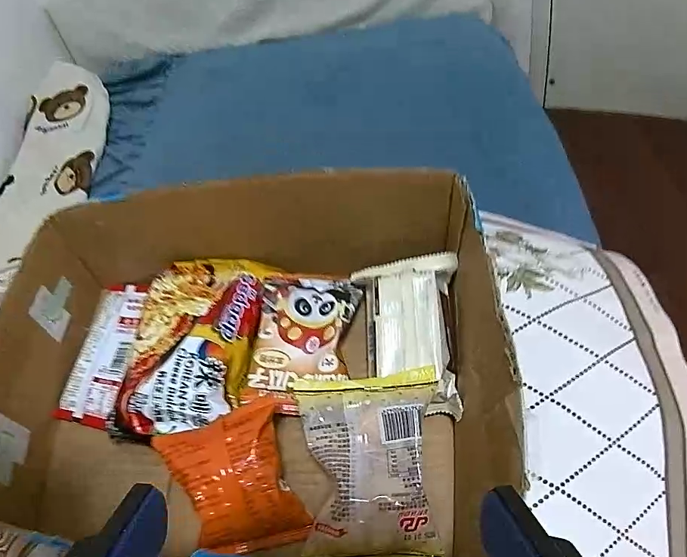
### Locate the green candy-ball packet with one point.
No green candy-ball packet in view, so I can't say.

### Where in the image do you see the open cardboard box, and how far from the camera (in mm)?
(22, 336), 294 mm

### What distance is the point at (631, 315) from the camera at?
roughly 354 mm

### Locate an orange bag with one point.
(234, 480)

### How far away from the viewer does the point at (341, 25) sit?
roughly 1256 mm

### Point to a Buldak noodle packet, then give the depth in mm.
(182, 358), 308 mm

### What is the direct line distance between the panda packet @ (307, 329) and the point at (246, 399)?
roughly 66 mm

